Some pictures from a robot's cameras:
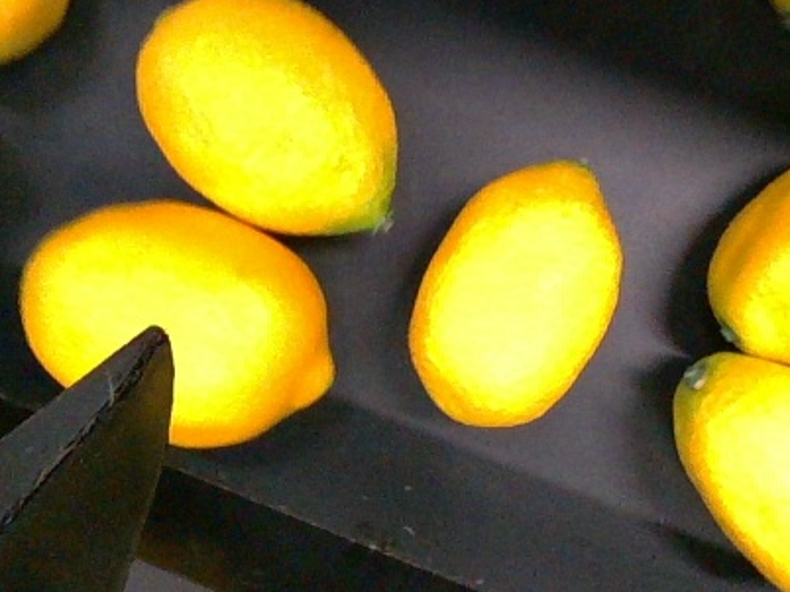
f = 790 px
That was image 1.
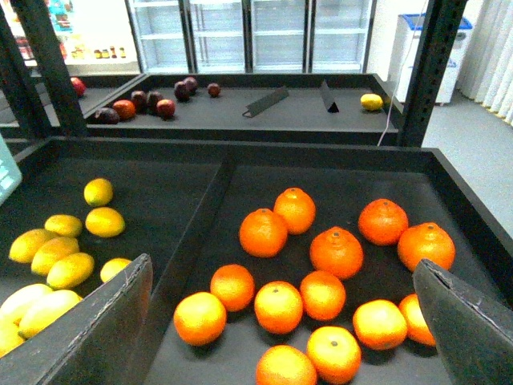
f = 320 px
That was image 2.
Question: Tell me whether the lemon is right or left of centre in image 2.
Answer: left

